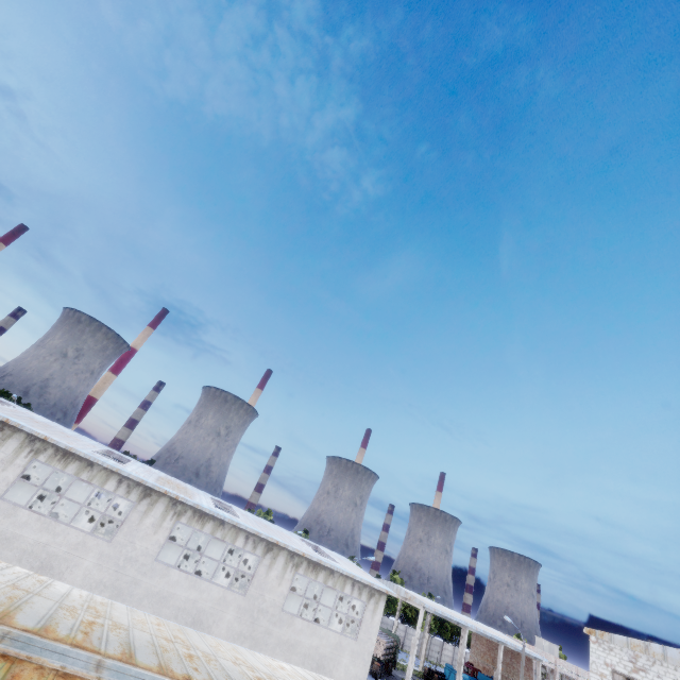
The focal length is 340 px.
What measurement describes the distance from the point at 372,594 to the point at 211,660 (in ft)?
60.3

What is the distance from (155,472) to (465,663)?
54.1m

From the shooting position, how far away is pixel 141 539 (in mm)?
18484

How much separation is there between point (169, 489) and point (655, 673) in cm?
3442

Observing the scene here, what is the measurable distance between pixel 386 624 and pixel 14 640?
75933 mm

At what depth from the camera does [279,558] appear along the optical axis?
21.2m

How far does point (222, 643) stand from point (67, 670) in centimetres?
750

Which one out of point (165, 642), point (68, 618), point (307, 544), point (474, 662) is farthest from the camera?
point (474, 662)

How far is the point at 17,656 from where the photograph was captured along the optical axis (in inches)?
186

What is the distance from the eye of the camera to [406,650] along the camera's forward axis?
6238 cm

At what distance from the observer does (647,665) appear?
924 inches

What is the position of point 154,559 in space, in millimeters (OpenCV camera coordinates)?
(-10080, 11928, 18484)

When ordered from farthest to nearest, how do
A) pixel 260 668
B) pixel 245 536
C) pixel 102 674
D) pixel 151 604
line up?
pixel 245 536 → pixel 151 604 → pixel 260 668 → pixel 102 674

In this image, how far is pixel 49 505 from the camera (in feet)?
95.4

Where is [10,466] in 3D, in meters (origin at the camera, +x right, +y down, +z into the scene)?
(-16.60, 6.39, 17.11)

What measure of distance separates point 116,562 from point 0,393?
4237 centimetres

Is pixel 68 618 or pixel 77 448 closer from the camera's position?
pixel 68 618

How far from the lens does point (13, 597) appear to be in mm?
6773

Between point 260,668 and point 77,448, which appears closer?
point 260,668

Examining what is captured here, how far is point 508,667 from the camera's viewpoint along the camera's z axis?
47500 mm

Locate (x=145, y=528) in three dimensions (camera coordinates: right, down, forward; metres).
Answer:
(-10.73, 10.37, 18.70)

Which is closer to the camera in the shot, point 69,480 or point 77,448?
point 77,448

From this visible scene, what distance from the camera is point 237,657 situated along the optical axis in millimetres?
9586
